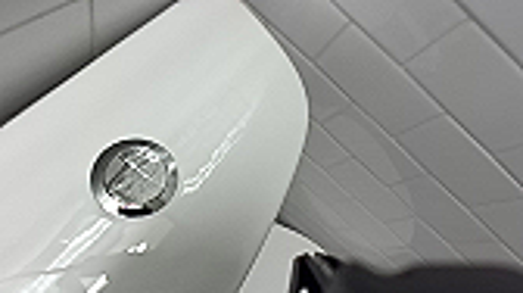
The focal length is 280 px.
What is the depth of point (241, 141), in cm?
25.7
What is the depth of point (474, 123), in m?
0.318
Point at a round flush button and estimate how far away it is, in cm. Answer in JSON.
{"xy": [135, 169], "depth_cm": 21.2}
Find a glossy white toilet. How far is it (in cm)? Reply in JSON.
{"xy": [188, 98], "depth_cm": 25.0}
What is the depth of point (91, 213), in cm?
19.1
